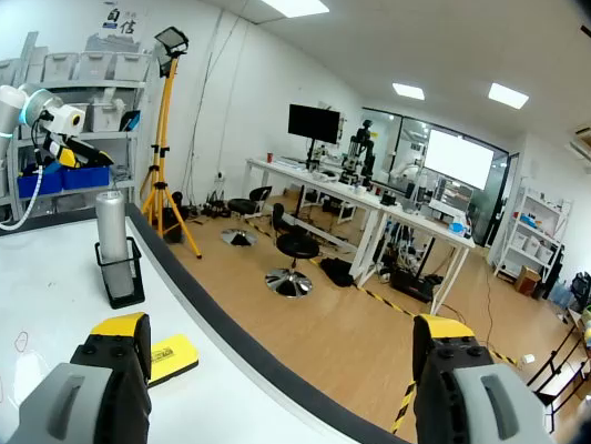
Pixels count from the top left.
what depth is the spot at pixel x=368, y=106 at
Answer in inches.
I'd estimate 208.2 in.

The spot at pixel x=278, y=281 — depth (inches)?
The depth is 69.7 in.

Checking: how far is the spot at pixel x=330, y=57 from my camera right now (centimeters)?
Its depth is about 330.8 cm.

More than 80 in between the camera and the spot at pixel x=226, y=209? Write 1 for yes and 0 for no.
1

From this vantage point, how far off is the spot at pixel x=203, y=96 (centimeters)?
The camera is 231.1 cm from the spot at pixel x=203, y=96.

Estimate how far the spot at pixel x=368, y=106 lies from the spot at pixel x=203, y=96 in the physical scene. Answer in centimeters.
They're about 446.5 cm apart.

